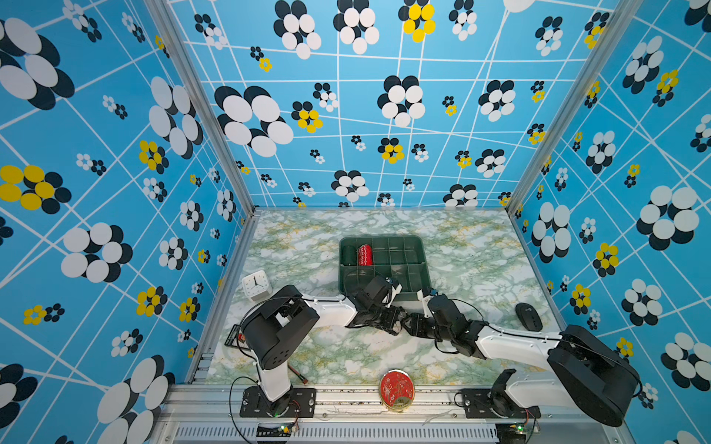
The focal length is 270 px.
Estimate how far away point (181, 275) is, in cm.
82.2
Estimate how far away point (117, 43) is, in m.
0.608
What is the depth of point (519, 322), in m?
0.894
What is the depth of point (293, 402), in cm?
74.7
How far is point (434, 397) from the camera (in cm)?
77.7
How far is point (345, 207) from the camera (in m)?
1.266
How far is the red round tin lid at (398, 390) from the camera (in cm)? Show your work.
Edge pixels: (380, 390), (415, 390)
Physical size ≈ 9.7 cm
Apparent size = 415 - 380 = 35 px
Distance = focal length × physical size / apparent size = 270 × 9.7 / 35 = 74.8 cm
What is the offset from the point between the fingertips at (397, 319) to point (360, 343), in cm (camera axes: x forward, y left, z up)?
-3.7, 12.1, -6.3
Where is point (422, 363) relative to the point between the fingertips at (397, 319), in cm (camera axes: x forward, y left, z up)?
-7.5, -6.5, -11.0
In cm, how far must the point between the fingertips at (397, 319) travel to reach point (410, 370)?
15.3
